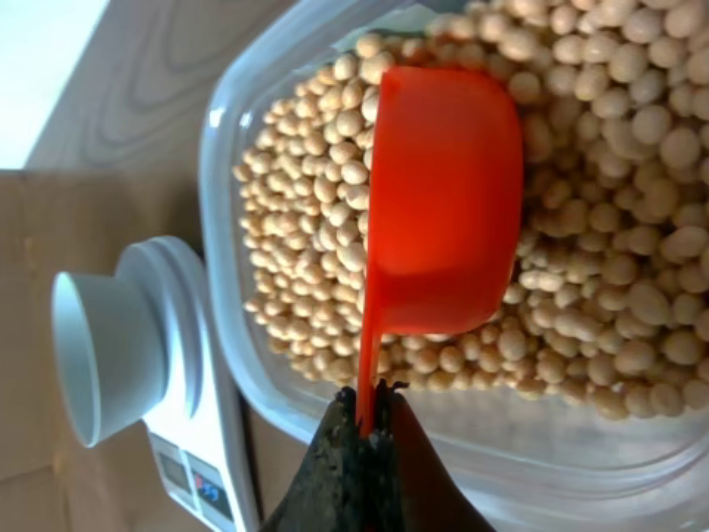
Give me the depth of the bowl @ column 101, row 355. Use cm.
=> 28 centimeters.
How much distance separates the camera from the red scoop @ column 440, row 207 (cm)?
=> 9 centimeters.
Judging from the image, how far is the spot at column 584, row 191 from the red scoop @ column 440, row 207 (cm)?
=> 3 centimeters.
Would you say the spot at column 129, row 386 lies more than 60 centimeters from where the camera is?
=> No.
What's the distance to the spot at column 584, row 191 from the camera position (cm)?
=> 10 centimeters.
